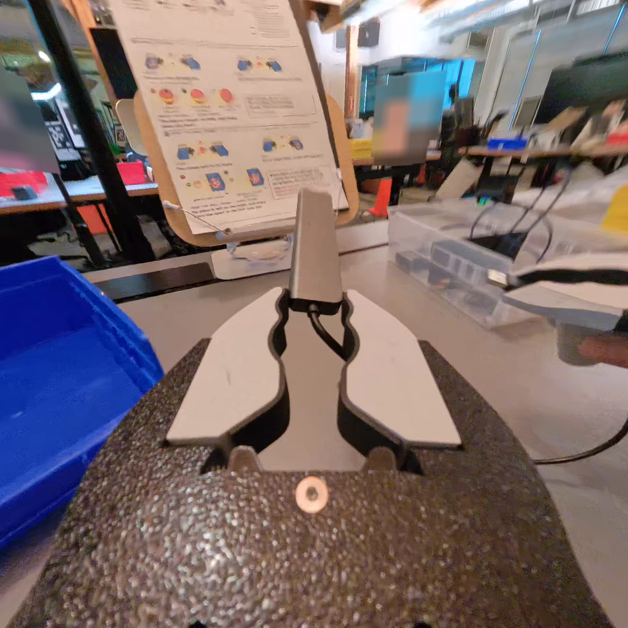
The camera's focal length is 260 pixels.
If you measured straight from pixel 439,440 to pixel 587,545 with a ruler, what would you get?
It comes to 0.223 m.
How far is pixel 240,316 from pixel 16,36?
That's roughly 7.731 m.
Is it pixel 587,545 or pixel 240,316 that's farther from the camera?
It's pixel 587,545.
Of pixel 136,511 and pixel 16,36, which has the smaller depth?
Pixel 136,511 is closer.
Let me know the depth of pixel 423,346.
The camera is 0.090 m from pixel 423,346.
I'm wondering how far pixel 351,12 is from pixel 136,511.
Approximately 7.022 m.
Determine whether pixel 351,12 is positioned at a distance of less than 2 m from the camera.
no
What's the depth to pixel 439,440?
0.062 m from the camera.
